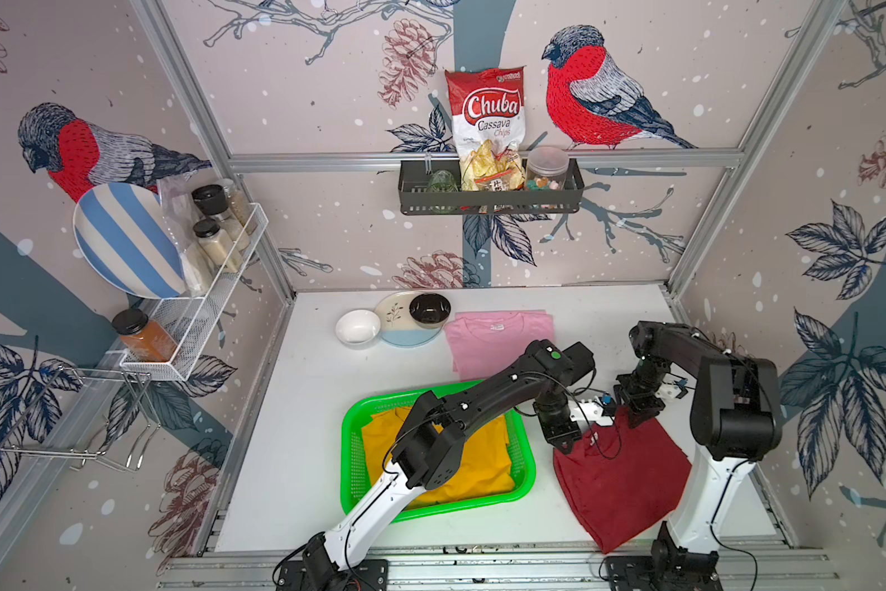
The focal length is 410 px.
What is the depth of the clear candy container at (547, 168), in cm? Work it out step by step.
Edge pixels: (547, 146), (547, 190)
Actual size ≈ 9.1 cm
Apparent size = 190 - 146 = 44 px
Depth = focal length * actual size / apparent size = 410 * 9.1 / 44 = 84.8 cm
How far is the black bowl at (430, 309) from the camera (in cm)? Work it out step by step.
Edge pixels: (408, 309), (451, 309)
Actual size ≈ 11.9 cm
Apparent size = 451 - 408 = 43 px
Depth = focal length * actual size / apparent size = 410 * 11.9 / 43 = 113.5 cm
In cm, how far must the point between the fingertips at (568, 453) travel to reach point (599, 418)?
11.5
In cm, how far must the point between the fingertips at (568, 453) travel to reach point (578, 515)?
11.8
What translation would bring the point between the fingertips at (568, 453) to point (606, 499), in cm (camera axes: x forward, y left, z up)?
-0.5, -7.7, -9.2
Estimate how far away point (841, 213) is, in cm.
72.4
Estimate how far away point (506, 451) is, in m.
0.87
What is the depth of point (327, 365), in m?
1.08
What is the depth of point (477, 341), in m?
1.10
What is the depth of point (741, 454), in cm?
56.5
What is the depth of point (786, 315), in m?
0.84
